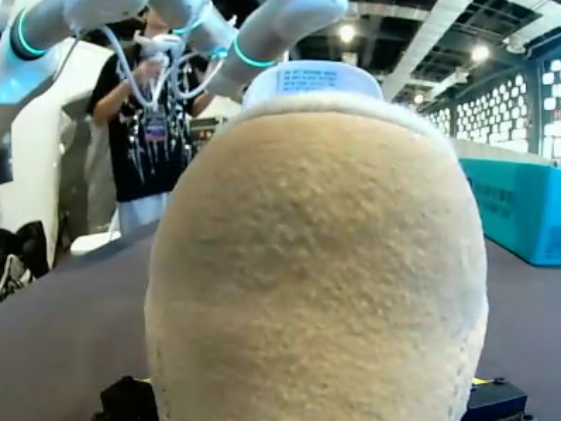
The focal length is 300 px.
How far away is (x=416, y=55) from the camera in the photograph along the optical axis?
550.1cm

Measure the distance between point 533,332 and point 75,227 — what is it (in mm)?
3096

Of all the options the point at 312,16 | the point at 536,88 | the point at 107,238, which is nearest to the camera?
the point at 312,16

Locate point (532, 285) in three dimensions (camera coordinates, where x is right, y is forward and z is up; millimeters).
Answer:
(280, 236, -73)

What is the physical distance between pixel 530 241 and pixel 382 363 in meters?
0.42

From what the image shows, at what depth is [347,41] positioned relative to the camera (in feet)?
19.34

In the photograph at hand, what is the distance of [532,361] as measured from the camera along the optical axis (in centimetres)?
12.5

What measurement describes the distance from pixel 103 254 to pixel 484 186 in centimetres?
63.6

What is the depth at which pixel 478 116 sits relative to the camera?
227.85 inches

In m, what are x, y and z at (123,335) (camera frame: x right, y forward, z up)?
(-0.118, 0.182, -0.086)

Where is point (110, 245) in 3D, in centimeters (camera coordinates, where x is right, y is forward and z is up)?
(-26.6, 40.6, -4.4)

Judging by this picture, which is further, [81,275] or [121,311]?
[81,275]

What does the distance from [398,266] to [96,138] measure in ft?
9.76

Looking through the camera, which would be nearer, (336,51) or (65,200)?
(65,200)

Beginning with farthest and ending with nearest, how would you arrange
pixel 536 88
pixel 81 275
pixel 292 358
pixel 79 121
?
1. pixel 536 88
2. pixel 79 121
3. pixel 81 275
4. pixel 292 358

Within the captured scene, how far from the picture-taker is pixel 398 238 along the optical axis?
0.05m

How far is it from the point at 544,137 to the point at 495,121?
51.39 inches

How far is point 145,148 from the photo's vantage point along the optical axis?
3.375 ft

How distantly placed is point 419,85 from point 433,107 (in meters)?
0.66

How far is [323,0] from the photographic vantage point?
1.029 feet

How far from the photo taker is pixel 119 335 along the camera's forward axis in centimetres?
18.1

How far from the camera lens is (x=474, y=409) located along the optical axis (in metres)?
0.05

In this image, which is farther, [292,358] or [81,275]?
[81,275]
